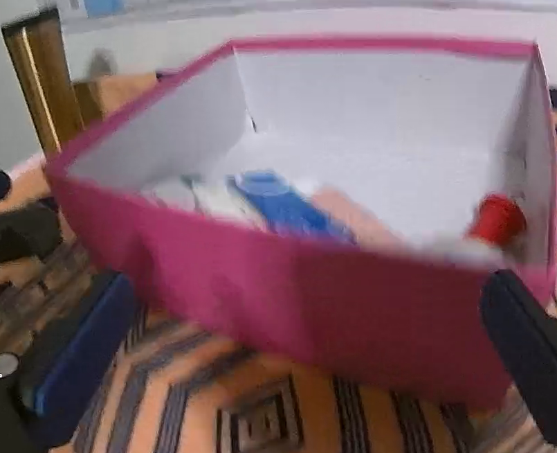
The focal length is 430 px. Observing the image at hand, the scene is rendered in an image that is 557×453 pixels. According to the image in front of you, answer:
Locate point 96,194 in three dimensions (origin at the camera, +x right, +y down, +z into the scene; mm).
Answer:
(-102, -15, 224)

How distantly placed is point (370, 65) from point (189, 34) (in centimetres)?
27.3

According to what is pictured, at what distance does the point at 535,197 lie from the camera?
8.52 inches

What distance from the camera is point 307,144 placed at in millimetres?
416

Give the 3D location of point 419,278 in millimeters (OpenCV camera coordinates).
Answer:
(49, 19, 144)

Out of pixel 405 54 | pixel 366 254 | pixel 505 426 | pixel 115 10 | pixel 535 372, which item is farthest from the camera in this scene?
pixel 115 10

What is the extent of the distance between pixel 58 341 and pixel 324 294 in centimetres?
11.8

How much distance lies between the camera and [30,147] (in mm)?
994

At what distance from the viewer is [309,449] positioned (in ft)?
0.628

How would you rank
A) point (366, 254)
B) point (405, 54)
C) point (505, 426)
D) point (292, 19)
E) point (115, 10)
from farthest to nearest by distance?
point (115, 10) > point (292, 19) > point (405, 54) > point (505, 426) > point (366, 254)

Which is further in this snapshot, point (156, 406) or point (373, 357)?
point (156, 406)

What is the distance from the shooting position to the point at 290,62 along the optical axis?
381mm

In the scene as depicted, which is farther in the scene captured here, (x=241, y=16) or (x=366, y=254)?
(x=241, y=16)

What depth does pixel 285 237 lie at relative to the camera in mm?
163

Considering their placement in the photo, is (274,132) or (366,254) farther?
(274,132)

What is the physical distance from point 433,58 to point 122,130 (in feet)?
0.844

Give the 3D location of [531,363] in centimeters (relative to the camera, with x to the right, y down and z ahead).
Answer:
(5.2, 3.1, 7.6)

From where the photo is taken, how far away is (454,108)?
332 mm

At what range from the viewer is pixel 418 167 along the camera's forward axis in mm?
350

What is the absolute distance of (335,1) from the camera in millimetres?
380

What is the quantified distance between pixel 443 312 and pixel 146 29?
1.811ft

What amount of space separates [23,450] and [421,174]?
340 millimetres

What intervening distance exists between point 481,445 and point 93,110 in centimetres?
66.1
